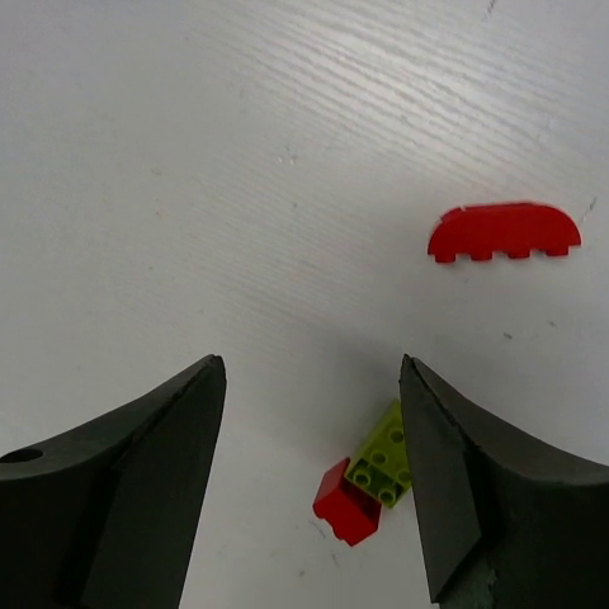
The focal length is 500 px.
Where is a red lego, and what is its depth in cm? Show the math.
Location: (341, 504)
Endpoints: (324, 475), (367, 537)
Span in the image = √((367 − 324)² + (537 − 475)²) = 75 px
True span ≈ 4.0 cm
Distance from the camera = focal length × true span ÷ span in the image = 500 × 4.0 ÷ 75 = 26.7 cm
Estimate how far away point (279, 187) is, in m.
0.255
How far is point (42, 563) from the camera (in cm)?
6.1
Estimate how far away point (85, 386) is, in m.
0.308
